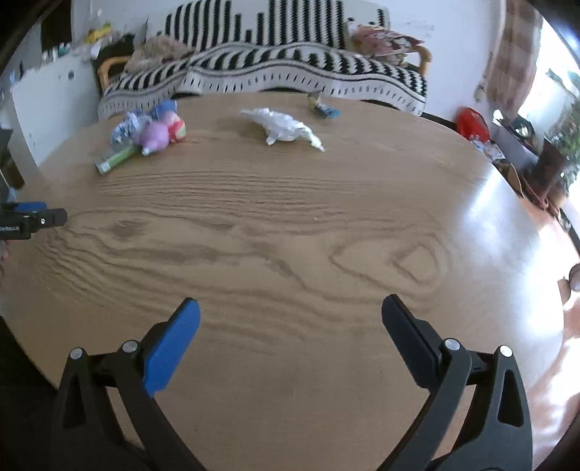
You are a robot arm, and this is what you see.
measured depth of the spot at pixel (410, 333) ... 0.077 m.
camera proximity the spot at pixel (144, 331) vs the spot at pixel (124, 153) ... The spot at pixel (144, 331).
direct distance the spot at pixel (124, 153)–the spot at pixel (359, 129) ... 0.347 m.
